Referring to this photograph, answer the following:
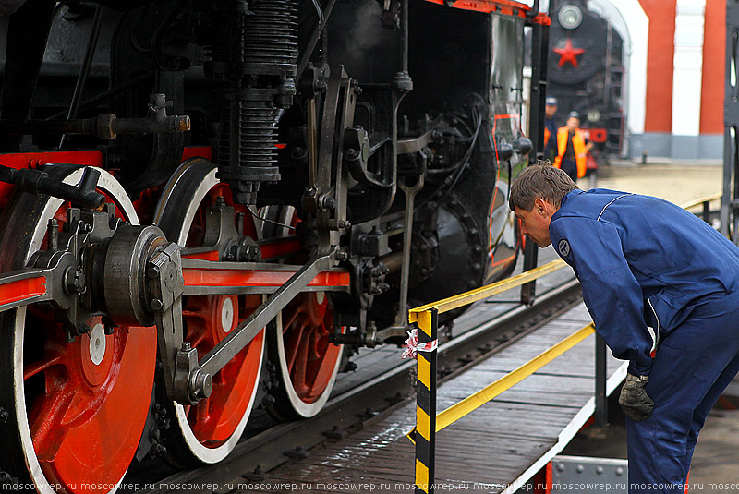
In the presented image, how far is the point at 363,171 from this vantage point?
855cm

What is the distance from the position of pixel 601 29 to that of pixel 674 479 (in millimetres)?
43915

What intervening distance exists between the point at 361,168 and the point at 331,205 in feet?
1.01

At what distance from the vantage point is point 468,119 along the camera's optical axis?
34.9 feet

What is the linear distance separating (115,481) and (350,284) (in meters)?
2.43

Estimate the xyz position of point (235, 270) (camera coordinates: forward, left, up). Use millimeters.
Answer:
(7531, 518, -89)

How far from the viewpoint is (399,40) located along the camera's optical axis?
30.0ft

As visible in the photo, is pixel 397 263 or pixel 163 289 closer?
pixel 163 289

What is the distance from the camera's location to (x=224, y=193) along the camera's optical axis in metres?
8.69

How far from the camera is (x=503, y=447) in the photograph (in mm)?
9422

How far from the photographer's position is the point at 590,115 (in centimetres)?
5034

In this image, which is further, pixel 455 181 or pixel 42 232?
pixel 455 181

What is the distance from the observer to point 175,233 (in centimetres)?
762

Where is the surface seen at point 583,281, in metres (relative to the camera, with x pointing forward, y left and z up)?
(5.88, -0.64, -0.10)

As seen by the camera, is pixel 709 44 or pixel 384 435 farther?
pixel 709 44

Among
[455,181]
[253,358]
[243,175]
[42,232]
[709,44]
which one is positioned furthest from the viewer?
[709,44]

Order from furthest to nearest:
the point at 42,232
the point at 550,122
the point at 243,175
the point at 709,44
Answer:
1. the point at 709,44
2. the point at 550,122
3. the point at 243,175
4. the point at 42,232

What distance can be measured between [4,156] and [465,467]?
3.36 m

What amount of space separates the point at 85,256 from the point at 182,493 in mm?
2002

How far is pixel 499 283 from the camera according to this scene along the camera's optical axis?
8.89 metres

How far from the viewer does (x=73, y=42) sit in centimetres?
897

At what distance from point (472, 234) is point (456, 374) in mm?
1978

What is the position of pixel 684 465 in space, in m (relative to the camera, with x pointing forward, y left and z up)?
(6.28, -1.01, -0.70)
